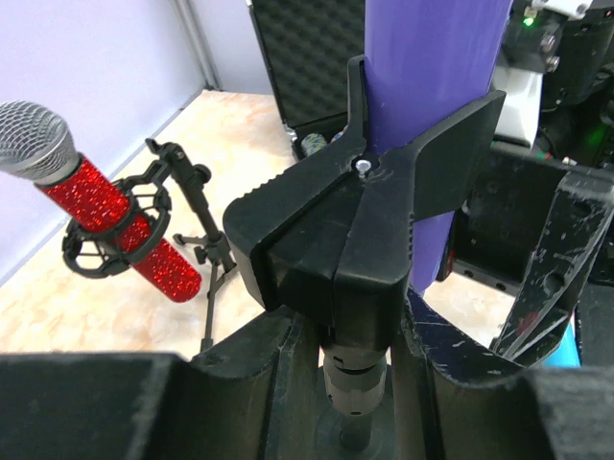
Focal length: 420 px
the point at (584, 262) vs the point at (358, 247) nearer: The point at (358, 247)
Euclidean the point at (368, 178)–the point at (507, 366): 5 cm
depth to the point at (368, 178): 9 cm
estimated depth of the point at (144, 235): 37 cm
